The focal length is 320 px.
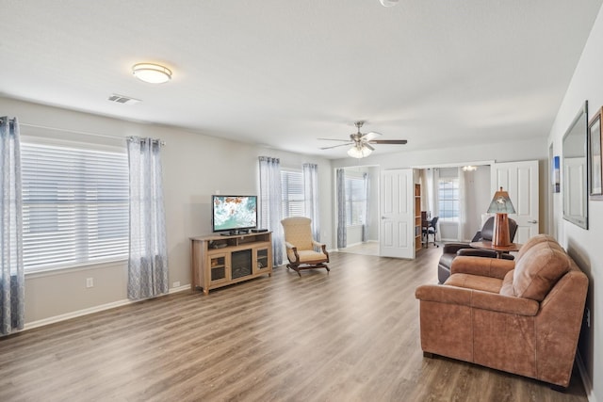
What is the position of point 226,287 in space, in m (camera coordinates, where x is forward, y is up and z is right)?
(5.11, -1.38, -1.19)

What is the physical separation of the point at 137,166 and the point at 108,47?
2349 mm

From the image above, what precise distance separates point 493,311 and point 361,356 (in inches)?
44.4

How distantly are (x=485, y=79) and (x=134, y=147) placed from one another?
429cm

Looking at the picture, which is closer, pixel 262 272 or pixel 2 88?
pixel 2 88

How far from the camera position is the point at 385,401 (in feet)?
7.10

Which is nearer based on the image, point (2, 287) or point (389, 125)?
point (2, 287)

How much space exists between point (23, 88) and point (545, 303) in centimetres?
490

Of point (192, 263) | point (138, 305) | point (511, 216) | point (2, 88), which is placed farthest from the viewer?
point (511, 216)

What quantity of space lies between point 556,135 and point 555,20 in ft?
9.81

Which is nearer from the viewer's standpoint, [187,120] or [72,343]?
[72,343]

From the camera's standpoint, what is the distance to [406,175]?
7.18 metres

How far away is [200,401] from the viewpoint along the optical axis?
2.19 m

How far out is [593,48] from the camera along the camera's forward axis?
7.02 ft

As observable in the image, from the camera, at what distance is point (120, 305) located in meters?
4.26

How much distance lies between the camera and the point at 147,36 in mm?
2186

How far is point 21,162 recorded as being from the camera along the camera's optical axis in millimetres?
3543

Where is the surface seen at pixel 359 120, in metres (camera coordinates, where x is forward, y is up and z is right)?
(4.41, 1.12, 0.80)

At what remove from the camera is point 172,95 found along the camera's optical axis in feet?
11.2

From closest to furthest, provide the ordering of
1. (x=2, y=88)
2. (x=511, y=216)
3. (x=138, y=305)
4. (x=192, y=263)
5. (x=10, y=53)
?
(x=10, y=53) → (x=2, y=88) → (x=138, y=305) → (x=192, y=263) → (x=511, y=216)

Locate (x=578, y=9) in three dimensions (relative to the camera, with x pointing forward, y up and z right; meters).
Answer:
(1.92, 1.15, 1.66)

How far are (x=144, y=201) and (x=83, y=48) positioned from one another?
2.46 metres

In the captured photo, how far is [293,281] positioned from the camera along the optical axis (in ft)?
18.0
